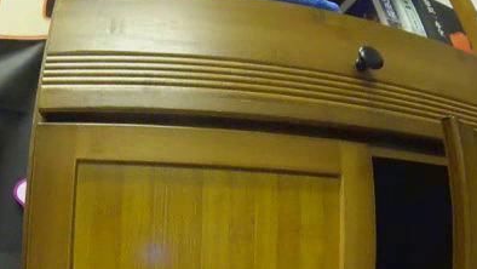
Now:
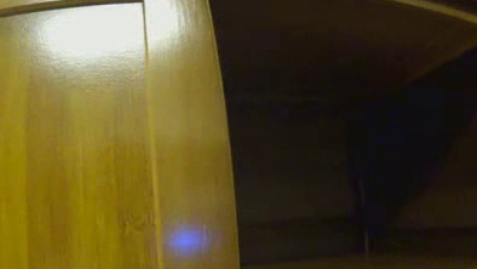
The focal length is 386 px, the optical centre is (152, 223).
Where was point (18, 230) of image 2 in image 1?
out of view
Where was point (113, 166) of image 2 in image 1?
out of view
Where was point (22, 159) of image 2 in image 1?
out of view
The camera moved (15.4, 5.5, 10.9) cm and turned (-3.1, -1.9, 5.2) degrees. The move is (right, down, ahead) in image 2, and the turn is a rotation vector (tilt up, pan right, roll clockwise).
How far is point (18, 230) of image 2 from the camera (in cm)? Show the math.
In image 1: out of view, so can't triangulate
Estimated depth ≈ 15.4 cm
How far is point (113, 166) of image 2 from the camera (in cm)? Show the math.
In image 1: out of view, so can't triangulate
Estimated depth ≈ 15.6 cm
